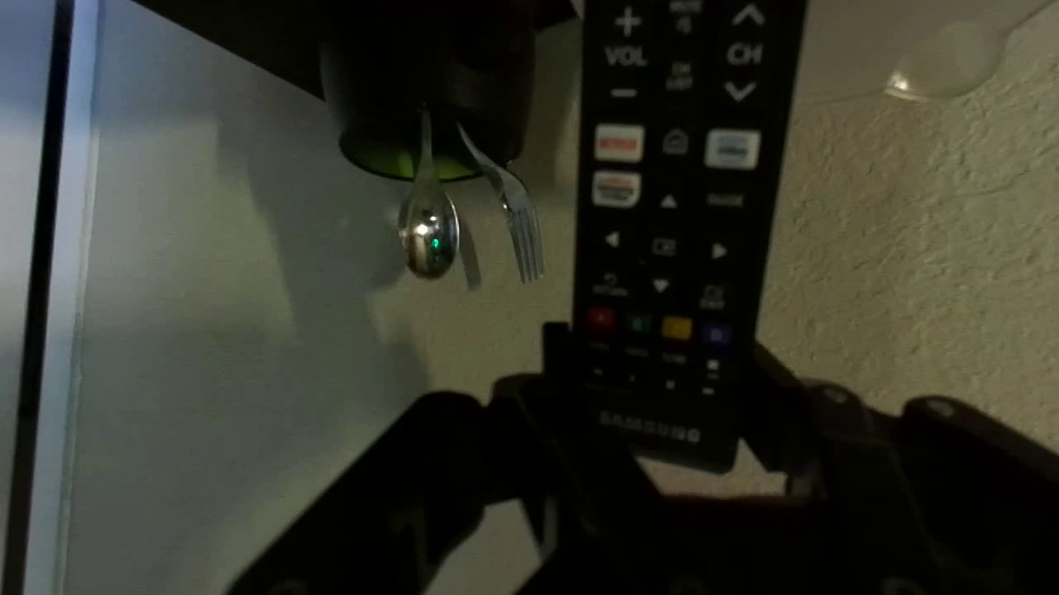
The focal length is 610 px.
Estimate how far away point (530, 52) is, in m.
0.291
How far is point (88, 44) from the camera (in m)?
0.646
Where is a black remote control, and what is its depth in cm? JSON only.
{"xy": [689, 59], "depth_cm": 12.0}
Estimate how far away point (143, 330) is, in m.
0.563
